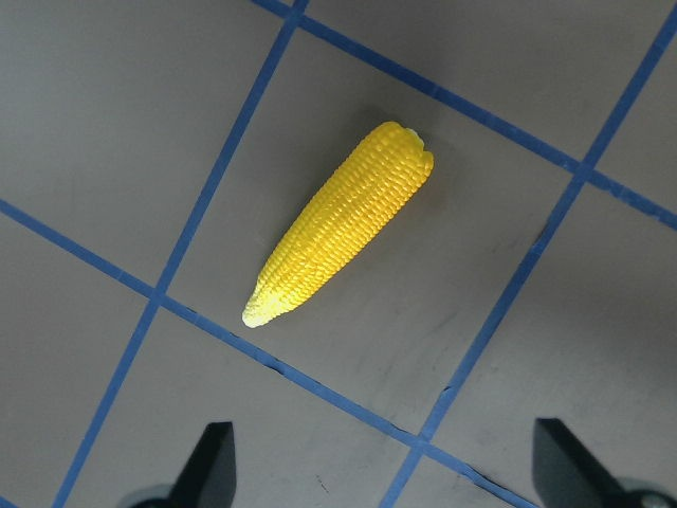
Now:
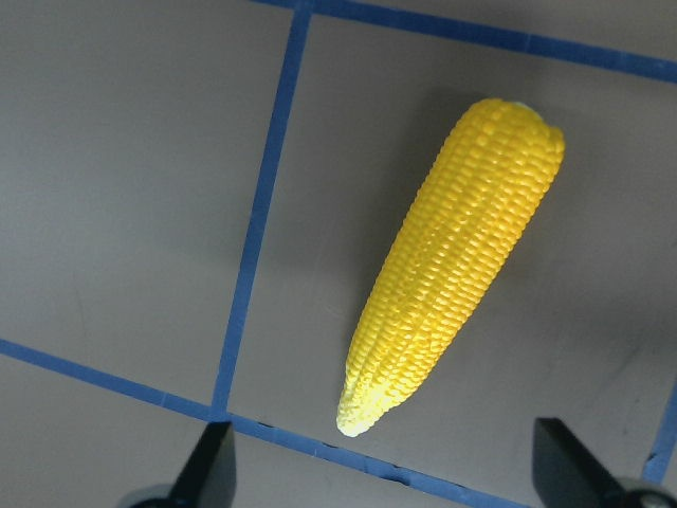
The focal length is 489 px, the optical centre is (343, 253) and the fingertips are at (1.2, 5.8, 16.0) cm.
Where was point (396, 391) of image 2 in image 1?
[286, 299]
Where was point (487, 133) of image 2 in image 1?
[383, 144]
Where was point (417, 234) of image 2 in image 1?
[325, 198]
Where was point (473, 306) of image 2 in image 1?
[350, 255]
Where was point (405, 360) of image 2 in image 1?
[297, 279]
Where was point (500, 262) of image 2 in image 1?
[374, 231]
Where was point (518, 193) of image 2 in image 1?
[393, 187]
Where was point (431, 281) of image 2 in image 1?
[325, 230]
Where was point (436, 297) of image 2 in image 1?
[326, 242]
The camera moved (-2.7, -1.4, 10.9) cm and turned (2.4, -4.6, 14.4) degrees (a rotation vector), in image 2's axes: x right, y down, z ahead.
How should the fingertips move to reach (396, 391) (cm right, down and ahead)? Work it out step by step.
In image 1: (286, 299)
Lens distortion: small
With the camera's turn undone = (286, 299) rotated by (-2.4, 4.6, -14.4) degrees = (341, 327)
Disparity in y = 327 - 391 = -64 px
Pixels from centre = 327 - 253 = 74 px
Depth = (focal length · move down - pixels from centre · move ahead) / disparity = (489 · (-1.4) - 74 · 10.9) / (-64) = (-684.6 - 806.6) / (-64) = -1491.2 / (-64) = 23.3 cm
Right of the camera = (x - centre x) · depth / focal length = (396 - 343) · 23.3 / 489 = 2.5 cm
Down from the camera = (y - centre y) · depth / focal length = (391 - 253) · 23.3 / 489 = 6.6 cm
From the fingertips = (right, down, depth) - fingertips = (2.5, 6.6, 23.3) - (1.2, 5.8, 16.0) = (1.3, 0.8, 7.3) cm
Between the fingers? no
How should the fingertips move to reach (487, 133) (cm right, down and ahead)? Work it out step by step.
In image 1: (383, 144)
Lens distortion: small
With the camera's turn undone = (383, 144) rotated by (-2.4, 4.6, -14.4) degrees = (396, 153)
Disparity in x = 396 - 487 = -91 px
Pixels from centre = 396 - 343 = 53 px
Depth = (focal length · move right - pixels from centre · move ahead) / disparity = (489 · (-2.7) - 53 · 10.9) / (-91) = (-1320.3 - 577.7) / (-91) = -1898 / (-91) = 20.9 cm
Right of the camera = (x - centre x) · depth / focal length = (487 - 343) · 20.9 / 489 = 6.2 cm
Down from the camera = (y - centre y) · depth / focal length = (133 - 253) · 20.9 / 489 = -5.1 cm
From the fingertips = (right, down, depth) - fingertips = (6.2, -5.1, 20.9) - (1.2, 5.8, 16.0) = (5.0, -10.9, 4.9) cm
Between the fingers? no
